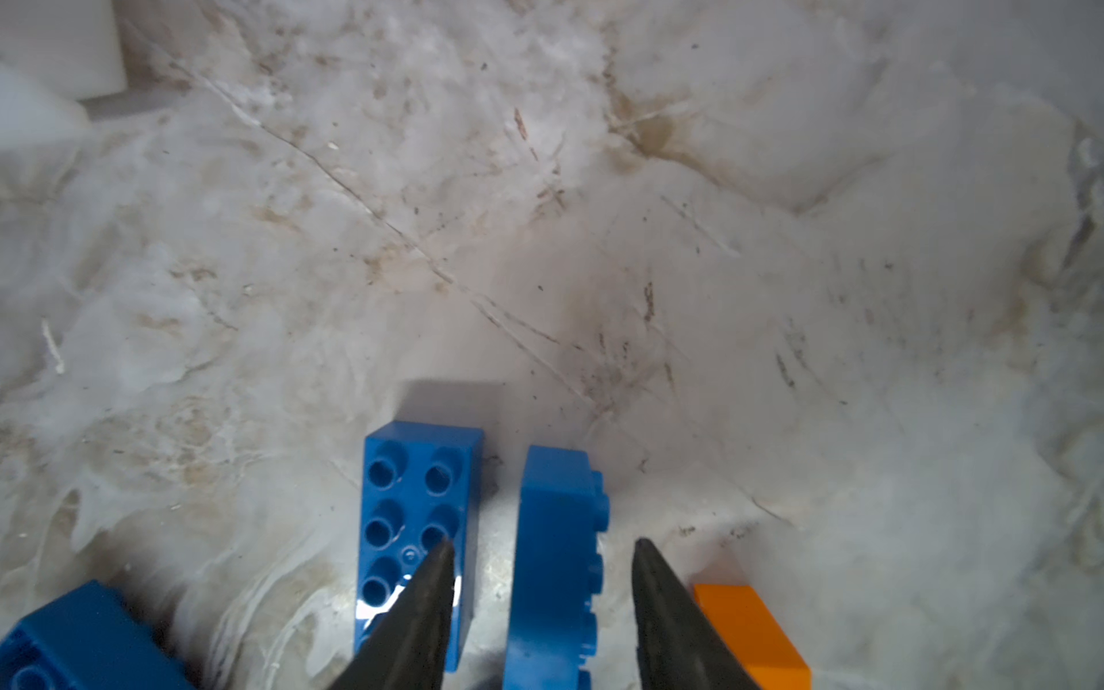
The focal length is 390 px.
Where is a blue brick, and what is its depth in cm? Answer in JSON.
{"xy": [556, 514], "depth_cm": 9.8}
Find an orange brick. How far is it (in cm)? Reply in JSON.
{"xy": [752, 627], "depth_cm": 10.9}
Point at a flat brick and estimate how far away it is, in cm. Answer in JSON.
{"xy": [418, 477], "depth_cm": 11.2}
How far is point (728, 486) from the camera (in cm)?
12.6
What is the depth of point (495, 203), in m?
0.13
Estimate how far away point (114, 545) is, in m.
0.14
